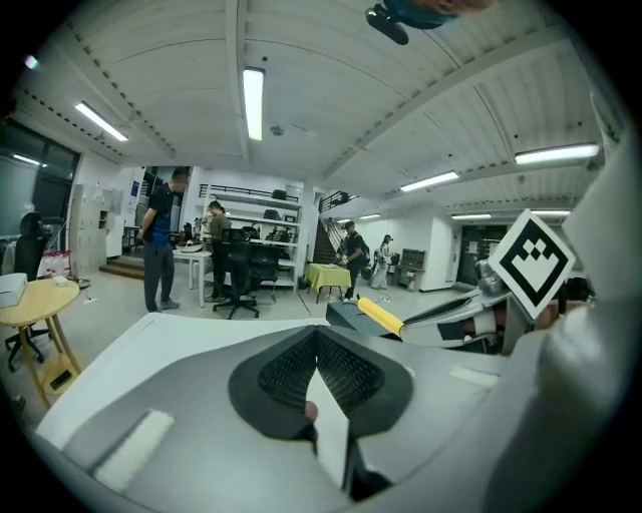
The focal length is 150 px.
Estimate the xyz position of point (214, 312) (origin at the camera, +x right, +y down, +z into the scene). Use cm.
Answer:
(-138.4, 80.5, 173.4)

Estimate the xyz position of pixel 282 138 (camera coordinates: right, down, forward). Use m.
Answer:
(-0.604, -2.032, 2.266)

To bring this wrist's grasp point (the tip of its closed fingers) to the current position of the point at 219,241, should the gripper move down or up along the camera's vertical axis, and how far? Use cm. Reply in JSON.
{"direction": "up", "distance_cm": 17.5}

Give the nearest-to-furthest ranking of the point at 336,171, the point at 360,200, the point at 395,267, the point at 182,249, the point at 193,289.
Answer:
the point at 182,249
the point at 193,289
the point at 336,171
the point at 395,267
the point at 360,200

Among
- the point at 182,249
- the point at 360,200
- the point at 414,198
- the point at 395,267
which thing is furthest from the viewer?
the point at 360,200

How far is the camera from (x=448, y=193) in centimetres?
305.8

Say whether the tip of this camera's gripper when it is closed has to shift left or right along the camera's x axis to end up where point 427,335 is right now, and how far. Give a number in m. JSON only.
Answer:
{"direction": "right", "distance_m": 0.109}

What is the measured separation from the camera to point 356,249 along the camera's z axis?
2767 millimetres

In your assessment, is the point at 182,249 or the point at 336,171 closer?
the point at 182,249

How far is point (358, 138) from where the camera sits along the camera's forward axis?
6.805ft

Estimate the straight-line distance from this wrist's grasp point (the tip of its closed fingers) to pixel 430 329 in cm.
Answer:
11.4

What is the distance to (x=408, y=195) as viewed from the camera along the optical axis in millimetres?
3827

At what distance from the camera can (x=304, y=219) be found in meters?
3.396

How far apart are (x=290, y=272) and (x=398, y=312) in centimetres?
255.1

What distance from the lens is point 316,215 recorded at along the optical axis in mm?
5655

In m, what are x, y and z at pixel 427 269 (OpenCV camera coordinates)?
(3.342, 0.488, 3.914)

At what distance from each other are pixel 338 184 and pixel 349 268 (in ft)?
7.394

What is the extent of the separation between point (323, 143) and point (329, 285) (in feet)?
8.370

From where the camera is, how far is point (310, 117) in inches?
68.06

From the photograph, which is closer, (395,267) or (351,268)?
(351,268)

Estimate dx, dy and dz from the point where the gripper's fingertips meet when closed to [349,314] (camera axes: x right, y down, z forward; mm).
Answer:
(101, 150, 361)

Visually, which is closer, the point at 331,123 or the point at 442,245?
the point at 331,123

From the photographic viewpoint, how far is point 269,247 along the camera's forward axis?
7.500 ft

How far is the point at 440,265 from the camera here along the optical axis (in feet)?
13.630

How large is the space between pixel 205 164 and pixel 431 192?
5.688m

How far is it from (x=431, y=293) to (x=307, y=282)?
4010mm

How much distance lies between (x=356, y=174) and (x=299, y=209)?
1631 mm
